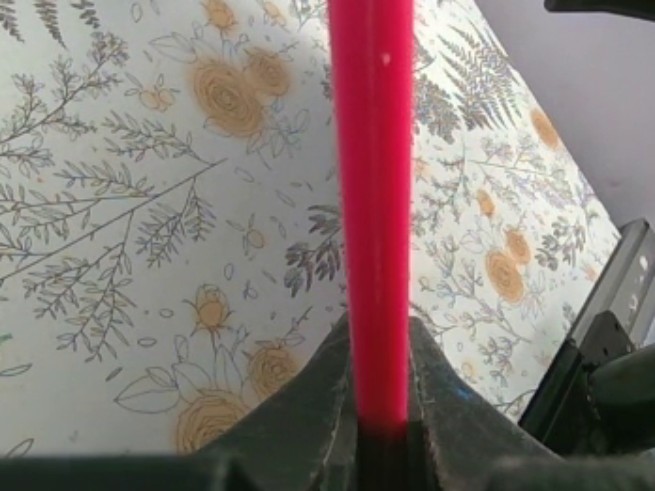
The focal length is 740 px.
[request] I want the depth gap: how far behind the spot at (x=255, y=448) is the spot at (x=494, y=111)? A rough figure will do.
[reply] 499 mm
[request] I want the depth gap: how far behind the spot at (x=298, y=253) is the spot at (x=279, y=2)? A rough figure will do.
[reply] 82 mm
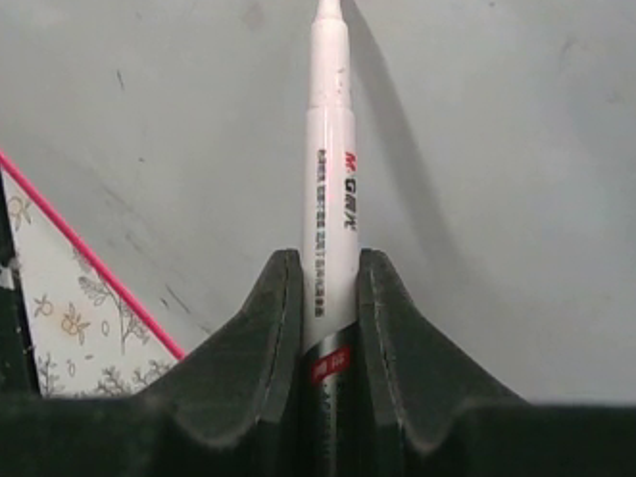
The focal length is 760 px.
[request] I want the depth gap: how far behind the spot at (x=594, y=39) is the spot at (x=45, y=301)? A rough figure will do.
[reply] 223 mm
[request] I want the depth gap: how far behind the spot at (x=565, y=12) is the spot at (x=225, y=89)? A rough figure will do.
[reply] 73 mm
